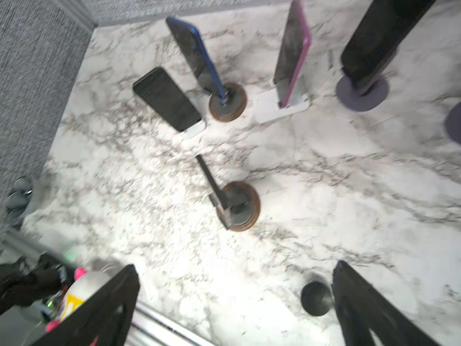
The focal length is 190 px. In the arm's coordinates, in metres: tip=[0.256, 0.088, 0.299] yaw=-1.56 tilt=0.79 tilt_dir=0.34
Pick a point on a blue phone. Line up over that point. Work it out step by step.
Blue phone: pixel (185, 34)
Where the gripper would land: (275, 237)
Offset right in the picture ≈ -0.096 m
Offset up in the picture ≈ 0.277 m
Picture right, in the arm's axes = (cos(yaw), sin(yaw)) = (cos(-1.56), sin(-1.56)) = (0.011, -1.000)
Picture up, in the arm's axes = (-sin(yaw), cos(yaw)) = (1.000, 0.011)
Move = offset right * picture right + offset up * picture up = -0.096 * (0.011, -1.000) + 0.277 * (1.000, 0.011) = (0.276, 0.099) m
Target = tip + move = (0.256, 0.088) + (0.276, 0.099) = (0.532, 0.187) m
Distance to move = sqrt(0.276^2 + 0.099^2) = 0.293 m
Lined up before moving (within 0.02 m)? 0.293 >= 0.02, so no
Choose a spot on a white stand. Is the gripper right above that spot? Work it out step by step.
White stand: pixel (268, 112)
Where the gripper would land: (275, 237)
Offset right in the picture ≈ 0.004 m
Offset up in the picture ≈ 0.236 m
Picture right, in the arm's axes = (cos(yaw), sin(yaw)) = (cos(-1.56), sin(-1.56)) = (0.011, -1.000)
Picture up, in the arm's axes = (-sin(yaw), cos(yaw)) = (1.000, 0.011)
Move = offset right * picture right + offset up * picture up = 0.004 * (0.011, -1.000) + 0.236 * (1.000, 0.011) = (0.236, -0.001) m
Target = tip + move = (0.256, 0.088) + (0.236, -0.001) = (0.492, 0.087) m
Distance to move = sqrt(0.236^2 + (-0.001)^2) = 0.236 m
Lined up (within 0.02 m)? 0.236 >= 0.02, so no
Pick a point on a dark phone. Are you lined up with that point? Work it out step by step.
Dark phone: pixel (391, 17)
Where the gripper would land: (275, 237)
Offset right in the picture ≈ 0.173 m
Offset up in the picture ≈ 0.258 m
Picture right, in the arm's axes = (cos(yaw), sin(yaw)) = (cos(-1.56), sin(-1.56)) = (0.011, -1.000)
Picture up, in the arm's axes = (-sin(yaw), cos(yaw)) = (1.000, 0.011)
Move = offset right * picture right + offset up * picture up = 0.173 * (0.011, -1.000) + 0.258 * (1.000, 0.011) = (0.260, -0.170) m
Target = tip + move = (0.256, 0.088) + (0.260, -0.170) = (0.516, -0.082) m
Distance to move = sqrt(0.260^2 + (-0.170)^2) = 0.311 m
Lined up (within 0.02 m)? 0.311 >= 0.02, so no
